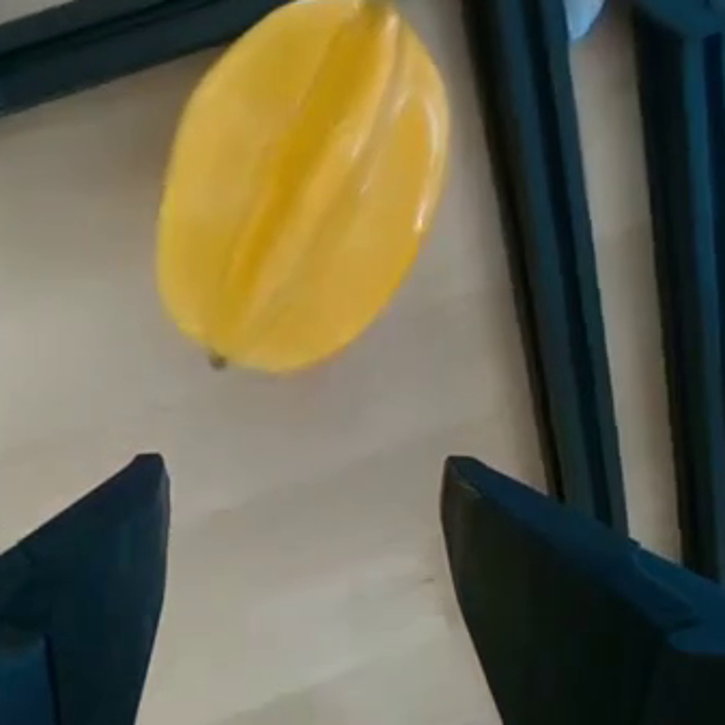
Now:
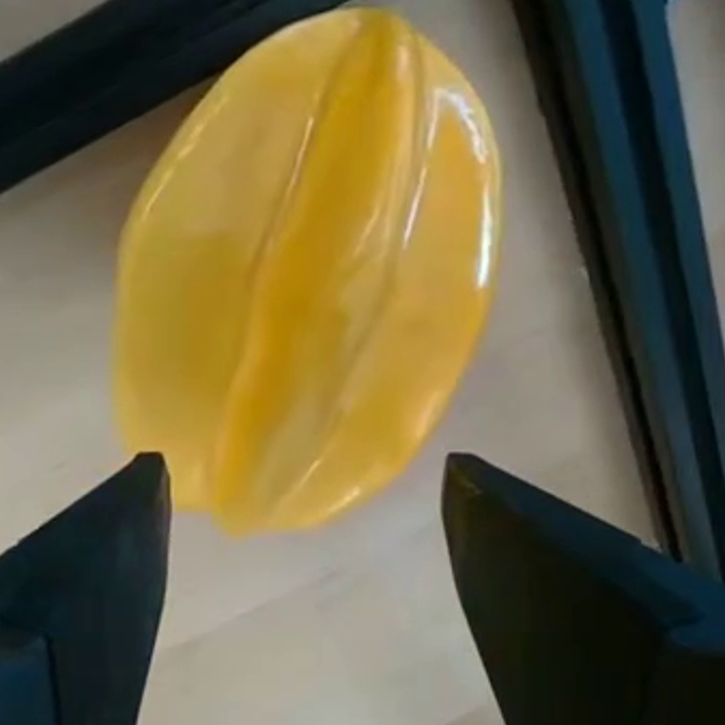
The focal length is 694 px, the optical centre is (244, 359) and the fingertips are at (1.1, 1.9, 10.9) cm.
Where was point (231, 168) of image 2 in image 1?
[252, 95]
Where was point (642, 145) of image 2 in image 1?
[549, 151]
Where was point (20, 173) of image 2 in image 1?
[99, 78]
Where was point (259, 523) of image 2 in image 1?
[244, 354]
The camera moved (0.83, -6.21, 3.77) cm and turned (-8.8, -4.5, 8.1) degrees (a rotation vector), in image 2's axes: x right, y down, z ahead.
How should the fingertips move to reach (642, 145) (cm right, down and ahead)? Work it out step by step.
Match in image 1: (549, 151)
Lens distortion: small
Without the rotation = (549, 151) rotated by (8.8, 4.5, -8.1) degrees = (596, -33)
Shift in y = -33 - 145 = -178 px
Pixels from centre = -33 - 359 = -392 px
Depth = (focal length * move down - pixels from centre * move ahead) / shift = (694 * (-6.21) - (-392) * 3.77) / (-178) = (-4309.74 - (-1477.84)) / (-178) = -2831.9 / (-178) = 15.9 cm
Right of the camera = (x - centre x) * depth / focal length = (642 - 244) * 15.9 / 694 = 9.1 cm
Down from the camera = (y - centre y) * depth / focal length = (145 - 359) * 15.9 / 694 = -4.9 cm
From the fingertips = (right, down, depth) - fingertips = (9.1, -4.9, 15.9) - (1.1, 1.9, 10.9) = (8.0, -6.8, 5.0) cm
Between the fingers? no
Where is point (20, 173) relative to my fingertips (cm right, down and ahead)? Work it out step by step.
Match in image 1: (99, 78)
Lens distortion: small
Without the rotation = (99, 78) rotated by (8.8, 4.5, -8.1) degrees = (98, -28)
Shift in y = -28 - 173 = -201 px
Pixels from centre = -28 - 359 = -387 px
Depth = (focal length * move down - pixels from centre * move ahead) / shift = (694 * (-6.21) - (-387) * 3.77) / (-201) = (-4309.74 - (-1458.99)) / (-201) = -2850.75 / (-201) = 14.2 cm
Right of the camera = (x - centre x) * depth / focal length = (20 - 244) * 14.2 / 694 = -4.6 cm
Down from the camera = (y - centre y) * depth / focal length = (173 - 359) * 14.2 / 694 = -3.8 cm
From the fingertips = (right, down, depth) - fingertips = (-4.6, -3.8, 14.2) - (1.1, 1.9, 10.9) = (-5.7, -5.7, 3.3) cm
Between the fingers? no
